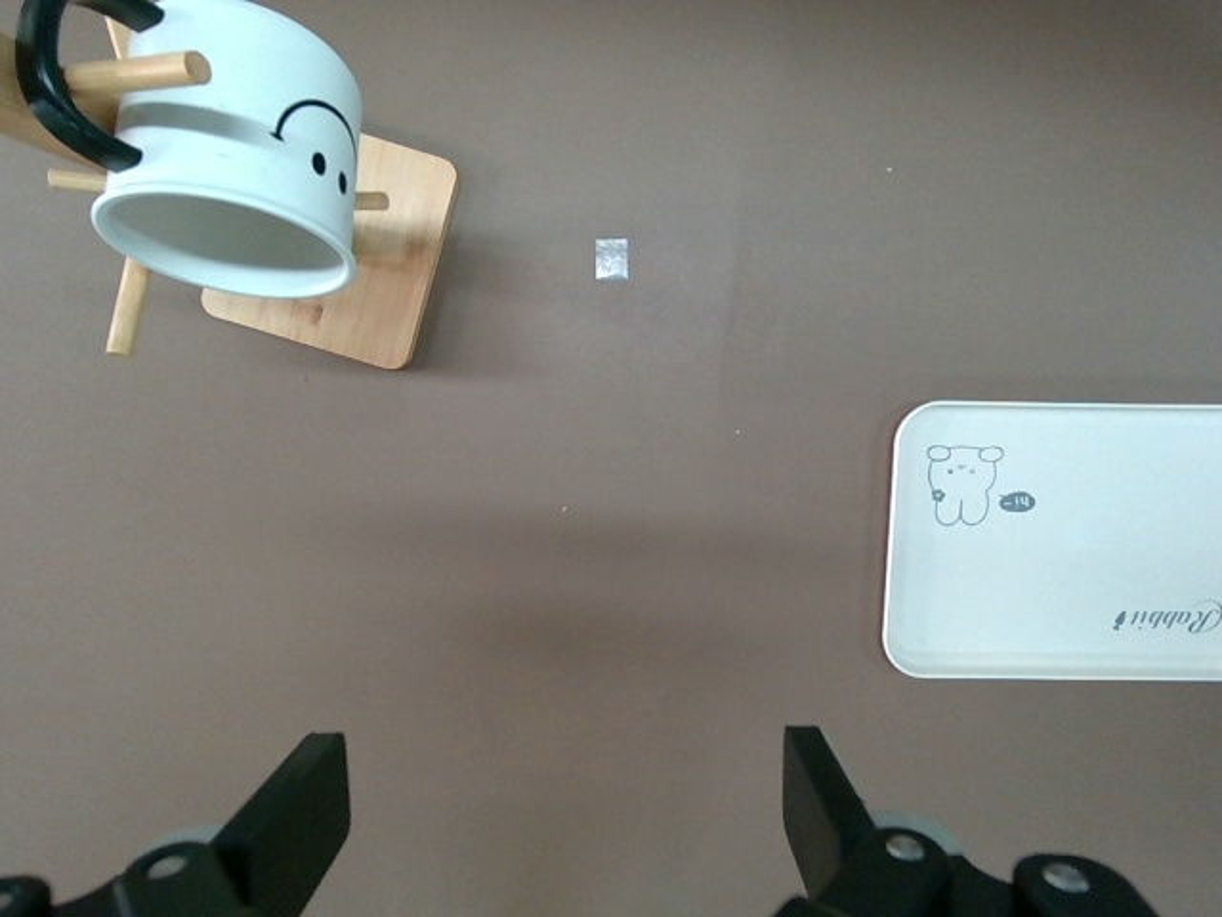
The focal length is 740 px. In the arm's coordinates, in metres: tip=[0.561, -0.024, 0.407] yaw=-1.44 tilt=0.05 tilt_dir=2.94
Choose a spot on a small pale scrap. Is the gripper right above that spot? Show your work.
Small pale scrap: pixel (611, 258)
Where the gripper would land: (613, 473)
Gap right in the picture ≈ 0.003 m
Gap up in the picture ≈ 0.162 m
Picture right, in the arm's axes = (cos(yaw), sin(yaw)) = (cos(-1.44), sin(-1.44)) = (0.130, -0.991)
Picture up, in the arm's axes = (-sin(yaw), cos(yaw)) = (0.991, 0.130)
Move = gap right × picture right + gap up × picture up = 0.003 × (0.130, -0.991) + 0.162 × (0.991, 0.130) = (0.161, 0.018) m
New position = tip + move = (0.561, -0.024) + (0.161, 0.018) = (0.722, -0.006) m
Length of the move = √(0.161² + 0.018²) = 0.162 m
Lined up (within 0.02 m)? 0.162 ≥ 0.02, so no
